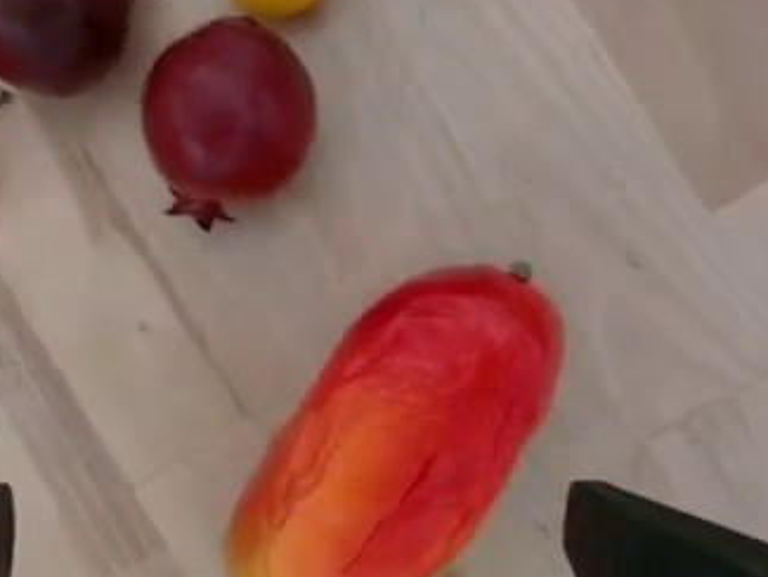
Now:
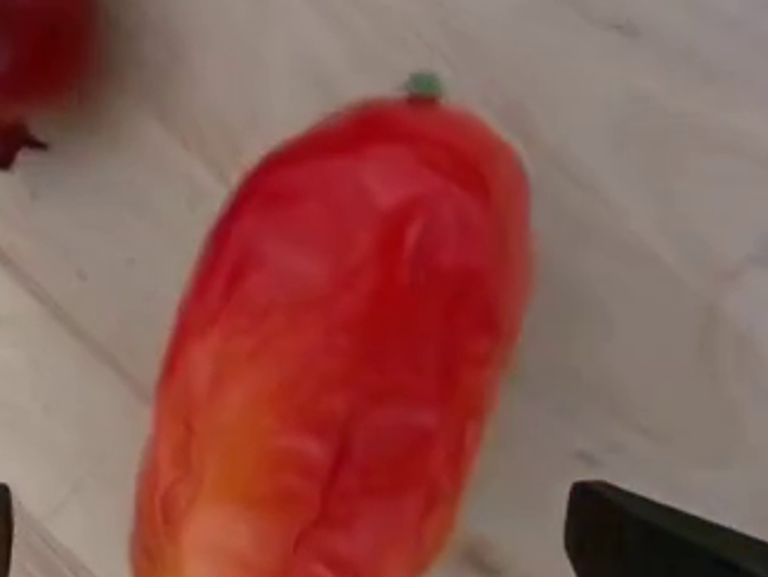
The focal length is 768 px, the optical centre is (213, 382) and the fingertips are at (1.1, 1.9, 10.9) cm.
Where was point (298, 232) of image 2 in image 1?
[433, 337]
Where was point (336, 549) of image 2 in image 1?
[402, 535]
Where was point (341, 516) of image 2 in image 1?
[411, 514]
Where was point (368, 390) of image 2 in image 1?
[450, 442]
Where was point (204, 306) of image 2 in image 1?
[353, 364]
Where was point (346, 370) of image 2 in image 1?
[439, 427]
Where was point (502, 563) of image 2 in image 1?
out of view
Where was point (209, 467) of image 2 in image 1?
[330, 465]
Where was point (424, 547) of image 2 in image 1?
[451, 548]
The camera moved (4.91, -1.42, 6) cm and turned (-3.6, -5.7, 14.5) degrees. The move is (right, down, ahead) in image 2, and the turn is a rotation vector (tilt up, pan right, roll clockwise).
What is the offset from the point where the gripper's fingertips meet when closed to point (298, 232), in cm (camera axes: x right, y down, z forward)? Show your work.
Match in image 1: (433, 337)
Lens distortion: small
With the camera's turn undone = (433, 337) rotated by (3.6, 5.7, -14.5) degrees = (494, 221)
Disparity in x = 494 - 298 = 196 px
Pixels from centre = 494 - 213 = 281 px
Depth = (focal length × move right - pixels from centre × move ahead) / disparity = (768 × 4.91 - 281 × 6) / 196 = (3770.88 - 1686) / 196 = 2084.88 / 196 = 10.6 cm
Right of the camera = (x - centre x) × depth / focal length = (298 - 213) × 10.6 / 768 = 1.2 cm
Down from the camera = (y - centre y) × depth / focal length = (232 - 382) × 10.6 / 768 = -2.1 cm
Offset = (right, down, depth) - fingertips = (1.2, -2.1, 10.6) - (1.1, 1.9, 10.9) = (0.1, -4.0, -0.3) cm
Between the fingers? no
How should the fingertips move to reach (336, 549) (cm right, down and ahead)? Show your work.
Match in image 1: (402, 535)
Lens distortion: small
With the camera's turn undone = (402, 535) rotated by (3.6, 5.7, -14.5) degrees = (510, 427)
Disparity in x = 510 - 336 = 174 px
Pixels from centre = 510 - 213 = 297 px
Depth = (focal length × move right - pixels from centre × move ahead) / disparity = (768 × 4.91 - 297 × 6) / 174 = (3770.88 - 1782) / 174 = 1988.88 / 174 = 11.4 cm
Right of the camera = (x - centre x) × depth / focal length = (336 - 213) × 11.4 / 768 = 1.8 cm
Down from the camera = (y - centre y) × depth / focal length = (549 - 382) × 11.4 / 768 = 2.5 cm
Offset = (right, down, depth) - fingertips = (1.8, 2.5, 11.4) - (1.1, 1.9, 10.9) = (0.7, 0.6, 0.5) cm
Between the fingers? yes
